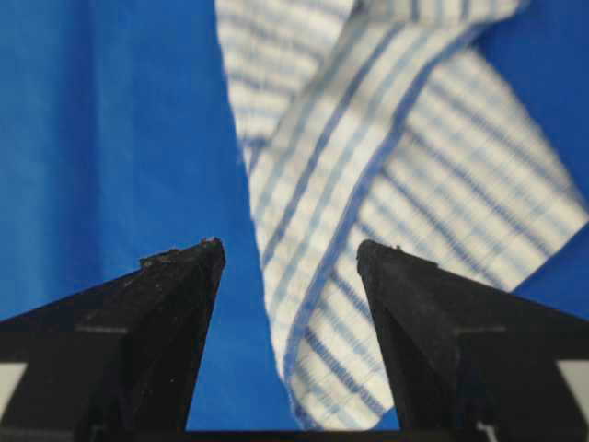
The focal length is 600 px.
Q: Tell me by how much the towel at (331,350) is farther from the camera than point (172,335).
A: 16.3 cm.
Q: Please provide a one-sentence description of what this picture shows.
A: A piece of white and blue-grey striped cloth lies loosely bunched on a plain blue surface, with two black gripper fingers in the foreground.
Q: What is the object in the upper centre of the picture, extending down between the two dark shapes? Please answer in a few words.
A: A striped cloth
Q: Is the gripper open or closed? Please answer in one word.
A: Open
